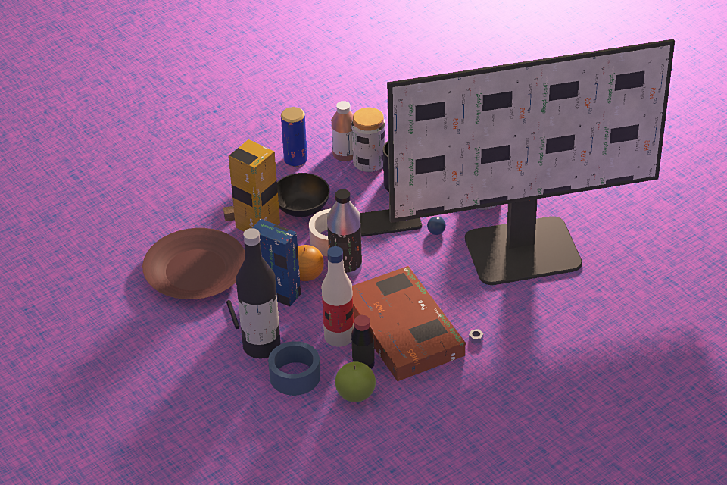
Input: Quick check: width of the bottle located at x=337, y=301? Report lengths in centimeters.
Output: 6 cm.
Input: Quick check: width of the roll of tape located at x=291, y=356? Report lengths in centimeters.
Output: 10 cm.
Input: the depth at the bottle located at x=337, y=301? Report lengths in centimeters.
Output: 335 cm.
